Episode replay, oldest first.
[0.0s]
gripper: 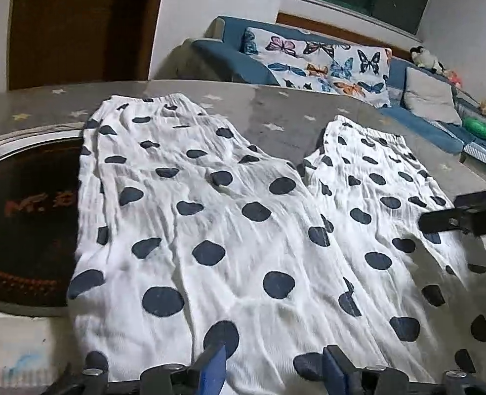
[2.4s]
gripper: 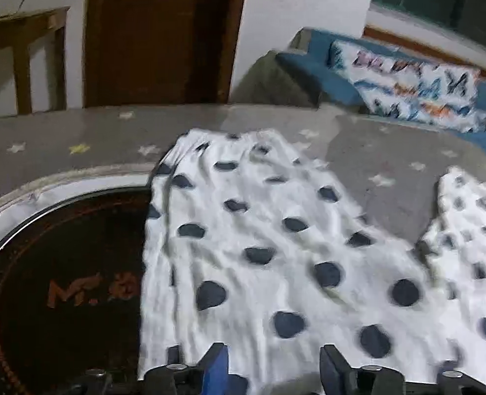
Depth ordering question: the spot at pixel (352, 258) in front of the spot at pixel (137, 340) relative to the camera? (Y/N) N
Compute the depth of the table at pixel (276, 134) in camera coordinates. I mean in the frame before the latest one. About 45.7 cm
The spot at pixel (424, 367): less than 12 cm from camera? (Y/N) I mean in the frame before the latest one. N
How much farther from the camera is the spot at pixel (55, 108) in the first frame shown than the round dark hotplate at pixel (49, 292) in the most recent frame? 22.6 cm
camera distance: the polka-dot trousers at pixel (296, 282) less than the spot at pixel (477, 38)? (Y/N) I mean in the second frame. Y
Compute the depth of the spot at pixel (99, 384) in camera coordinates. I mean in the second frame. About 8.3 cm
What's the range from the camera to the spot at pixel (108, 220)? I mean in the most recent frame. About 27.0 cm
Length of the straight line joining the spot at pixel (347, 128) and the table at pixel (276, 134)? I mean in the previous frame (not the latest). About 11.3 cm
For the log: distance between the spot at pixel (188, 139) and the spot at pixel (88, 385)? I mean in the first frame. About 32.2 cm
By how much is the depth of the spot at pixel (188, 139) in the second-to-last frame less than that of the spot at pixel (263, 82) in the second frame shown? 170.1 cm
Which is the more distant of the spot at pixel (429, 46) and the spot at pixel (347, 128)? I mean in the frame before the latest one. The spot at pixel (429, 46)
